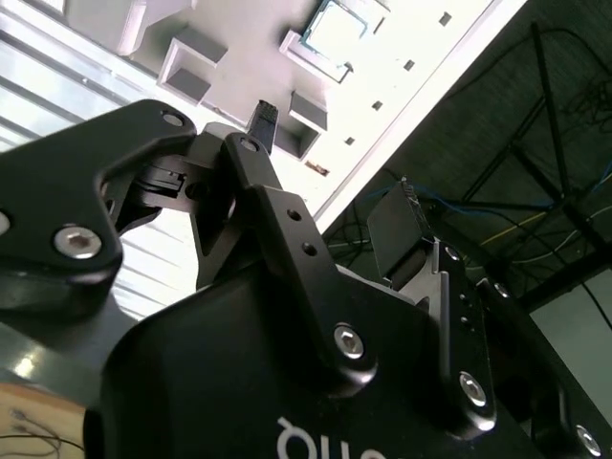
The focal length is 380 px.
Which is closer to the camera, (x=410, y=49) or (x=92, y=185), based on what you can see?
(x=92, y=185)

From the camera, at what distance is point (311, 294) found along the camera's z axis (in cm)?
7.4

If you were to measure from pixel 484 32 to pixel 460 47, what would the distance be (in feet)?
0.062

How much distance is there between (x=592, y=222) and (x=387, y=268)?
1625 mm

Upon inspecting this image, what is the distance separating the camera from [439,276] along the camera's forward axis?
0.358 ft

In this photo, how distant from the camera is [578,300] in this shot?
1126 mm

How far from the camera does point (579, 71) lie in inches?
42.89

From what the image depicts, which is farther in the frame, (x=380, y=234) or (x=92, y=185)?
(x=380, y=234)

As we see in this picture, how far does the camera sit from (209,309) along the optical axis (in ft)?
0.227

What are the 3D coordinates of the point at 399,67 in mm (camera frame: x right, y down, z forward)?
(77, -130, 306)

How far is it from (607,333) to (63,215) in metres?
1.368

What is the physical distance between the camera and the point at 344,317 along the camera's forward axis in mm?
74

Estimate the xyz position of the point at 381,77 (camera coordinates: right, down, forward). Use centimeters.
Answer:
(6.3, -12.4, 31.1)

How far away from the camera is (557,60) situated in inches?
42.25

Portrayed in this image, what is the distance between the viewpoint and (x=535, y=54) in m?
1.067

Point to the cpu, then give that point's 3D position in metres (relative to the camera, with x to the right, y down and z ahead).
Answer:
(335, 33), at (0.023, -0.141, 0.274)

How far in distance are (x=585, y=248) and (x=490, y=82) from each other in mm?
818

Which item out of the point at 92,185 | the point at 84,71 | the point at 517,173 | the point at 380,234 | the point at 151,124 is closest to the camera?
the point at 92,185
